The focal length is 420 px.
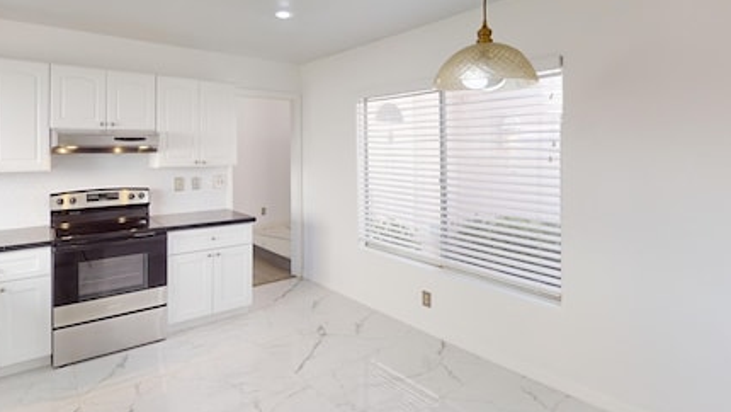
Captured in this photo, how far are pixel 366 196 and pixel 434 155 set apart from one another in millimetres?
908

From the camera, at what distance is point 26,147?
8.75ft

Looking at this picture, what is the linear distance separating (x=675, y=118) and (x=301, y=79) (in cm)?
345

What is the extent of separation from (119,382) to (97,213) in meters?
1.37

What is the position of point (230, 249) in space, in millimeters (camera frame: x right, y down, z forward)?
(-1219, 382, 3639)

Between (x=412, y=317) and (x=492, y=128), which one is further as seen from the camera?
(x=412, y=317)

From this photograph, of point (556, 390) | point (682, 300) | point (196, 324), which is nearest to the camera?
point (682, 300)

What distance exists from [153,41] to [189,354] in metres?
2.68

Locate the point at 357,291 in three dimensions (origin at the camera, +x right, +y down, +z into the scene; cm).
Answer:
(-11, 85, 428)

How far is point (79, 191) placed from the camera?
313cm

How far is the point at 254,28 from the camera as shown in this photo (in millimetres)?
3267

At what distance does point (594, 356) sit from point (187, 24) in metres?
3.54

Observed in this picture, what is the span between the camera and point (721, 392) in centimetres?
235

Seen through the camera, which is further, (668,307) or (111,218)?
(111,218)

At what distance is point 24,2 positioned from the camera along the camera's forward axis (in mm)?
2467

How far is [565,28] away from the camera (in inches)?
106

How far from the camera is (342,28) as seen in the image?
11.2 ft

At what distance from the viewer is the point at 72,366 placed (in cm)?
271

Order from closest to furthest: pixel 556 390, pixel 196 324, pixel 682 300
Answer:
pixel 682 300 < pixel 556 390 < pixel 196 324

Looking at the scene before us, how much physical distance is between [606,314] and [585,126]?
108 centimetres

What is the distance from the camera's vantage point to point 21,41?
2.84 m

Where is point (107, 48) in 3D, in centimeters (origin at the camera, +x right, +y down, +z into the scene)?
(-220, -134, 328)

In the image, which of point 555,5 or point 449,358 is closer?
point 555,5
